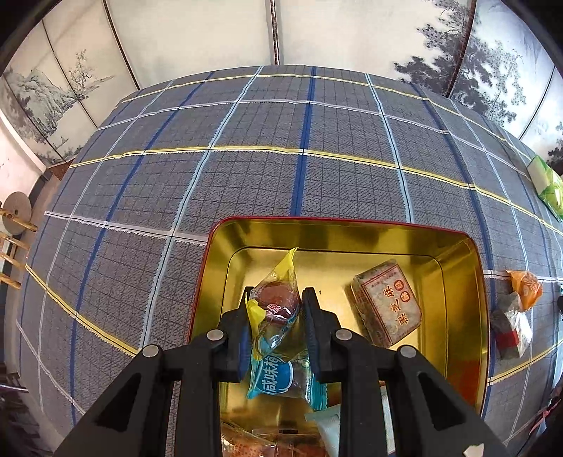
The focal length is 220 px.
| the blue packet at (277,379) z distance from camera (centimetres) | 10.0 |
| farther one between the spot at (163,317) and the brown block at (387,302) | spot at (163,317) |
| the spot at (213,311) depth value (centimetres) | 11.9 |
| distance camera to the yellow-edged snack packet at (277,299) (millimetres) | 101 |
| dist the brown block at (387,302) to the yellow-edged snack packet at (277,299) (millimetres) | 69 |
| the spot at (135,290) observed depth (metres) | 0.152 |
